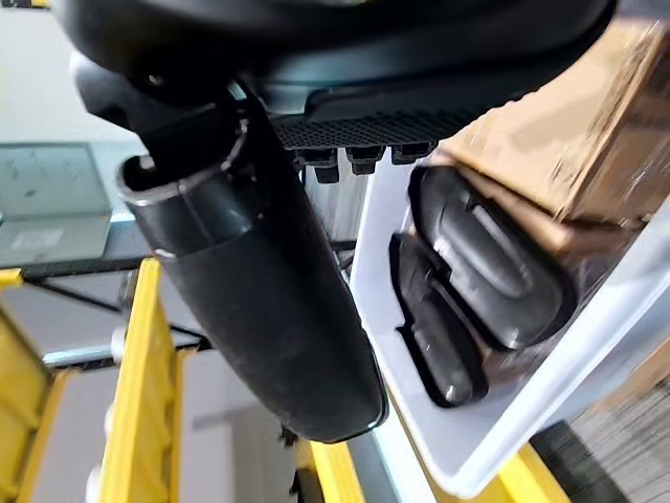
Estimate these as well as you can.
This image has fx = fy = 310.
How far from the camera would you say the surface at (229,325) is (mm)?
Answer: 68
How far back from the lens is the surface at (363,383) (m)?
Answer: 0.087
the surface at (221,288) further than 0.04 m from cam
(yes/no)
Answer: yes
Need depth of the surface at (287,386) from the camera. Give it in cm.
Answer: 7.9
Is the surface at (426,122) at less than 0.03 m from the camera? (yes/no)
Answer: no
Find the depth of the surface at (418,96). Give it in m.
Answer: 0.062
